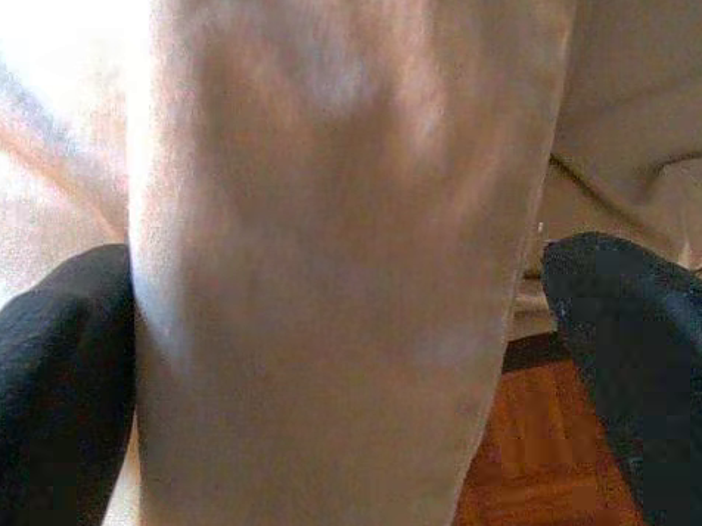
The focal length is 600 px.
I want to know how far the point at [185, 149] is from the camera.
7.9 cm.
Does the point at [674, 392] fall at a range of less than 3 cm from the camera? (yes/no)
No.
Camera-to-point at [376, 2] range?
8.6 cm.
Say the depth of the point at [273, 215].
8.5 cm.
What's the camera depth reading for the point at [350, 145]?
8.9 cm.
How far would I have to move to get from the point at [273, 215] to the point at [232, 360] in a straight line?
2.2 cm.
